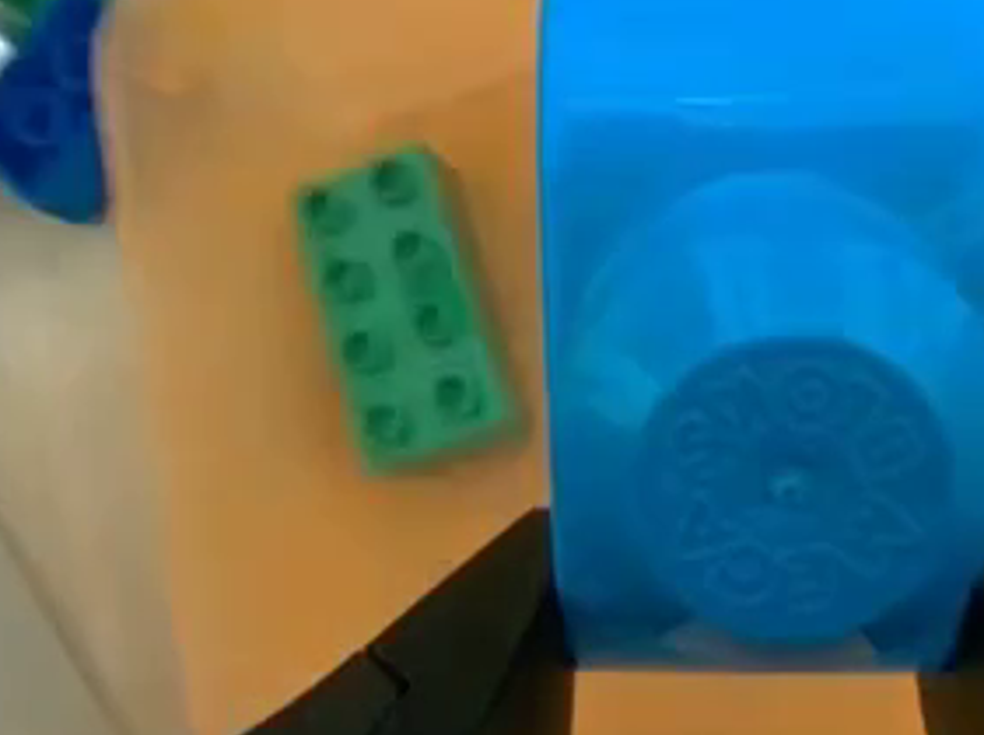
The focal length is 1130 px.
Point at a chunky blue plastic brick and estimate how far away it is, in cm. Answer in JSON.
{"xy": [768, 278], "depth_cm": 7.1}
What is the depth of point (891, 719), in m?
0.219
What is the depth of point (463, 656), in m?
0.072
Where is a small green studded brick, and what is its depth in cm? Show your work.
Position in the image: (404, 306)
Edges: (360, 165), (447, 461)
Apparent size = √((447 − 360)² + (461 − 165)²) = 309 px
Real size ≈ 6.4 cm
Distance from the camera = focal length × real size / apparent size = 1130 × 6.4 / 309 = 23.4 cm
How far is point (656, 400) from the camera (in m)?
0.070
